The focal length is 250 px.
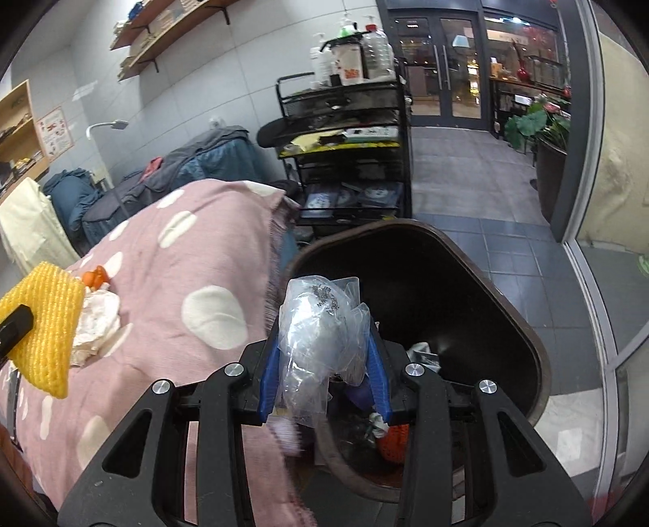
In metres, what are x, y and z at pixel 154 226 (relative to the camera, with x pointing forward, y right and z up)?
(0.367, -0.305, 0.064)

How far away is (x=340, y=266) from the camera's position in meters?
0.339

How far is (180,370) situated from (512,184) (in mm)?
2517

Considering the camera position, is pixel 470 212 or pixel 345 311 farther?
pixel 470 212

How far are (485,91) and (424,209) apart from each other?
2975 mm

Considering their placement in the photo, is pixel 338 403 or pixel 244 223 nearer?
pixel 244 223

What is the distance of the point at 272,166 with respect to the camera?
132.8 cm

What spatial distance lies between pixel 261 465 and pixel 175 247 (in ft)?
0.898

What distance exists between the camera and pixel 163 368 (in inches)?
5.90

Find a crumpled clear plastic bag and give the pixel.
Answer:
(321, 337)

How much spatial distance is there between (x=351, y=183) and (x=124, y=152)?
2365 millimetres

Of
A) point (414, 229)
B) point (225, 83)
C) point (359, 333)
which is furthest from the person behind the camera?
point (225, 83)

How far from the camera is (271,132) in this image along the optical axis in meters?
1.005

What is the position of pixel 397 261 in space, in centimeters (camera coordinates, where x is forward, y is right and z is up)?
(35.0, 10.3, 0.1)

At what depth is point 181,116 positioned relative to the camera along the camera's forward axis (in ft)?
4.113

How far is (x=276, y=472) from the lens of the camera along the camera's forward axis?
5.08 inches

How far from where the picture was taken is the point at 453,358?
0.319 m

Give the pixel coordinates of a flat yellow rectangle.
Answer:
[45,328]

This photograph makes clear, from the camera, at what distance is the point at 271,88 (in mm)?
1014
